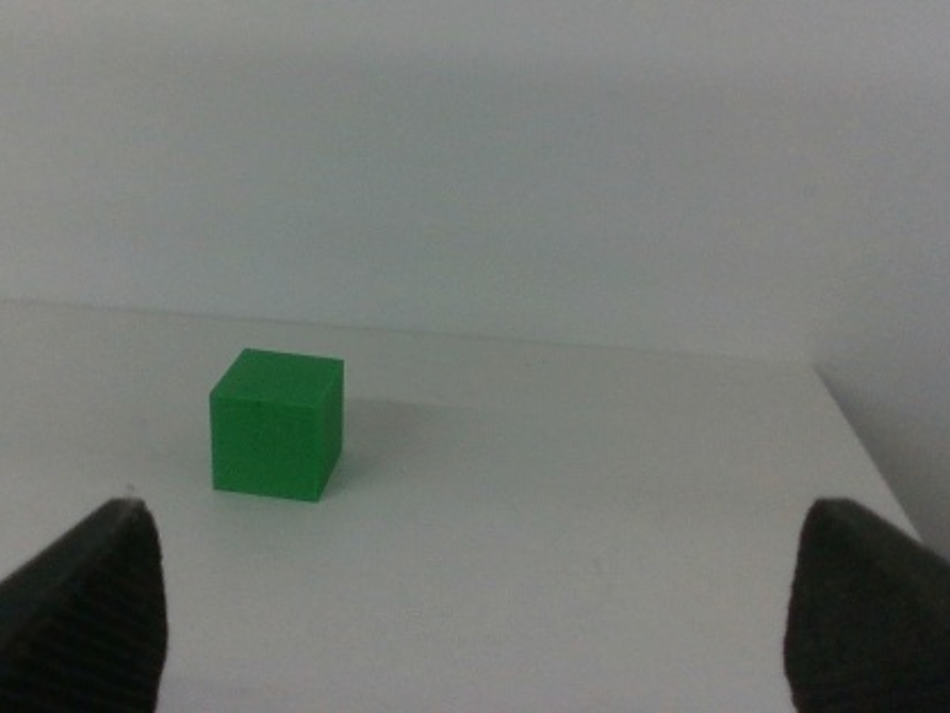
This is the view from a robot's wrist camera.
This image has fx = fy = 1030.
Q: lateral offset of the green cube from the end effector's fingertips. Give it in centimeters.
7.3 centimeters left

The green cube: still ahead of the fingertips after they advance 21 centimeters in the direction they face? (Y/N)
Y

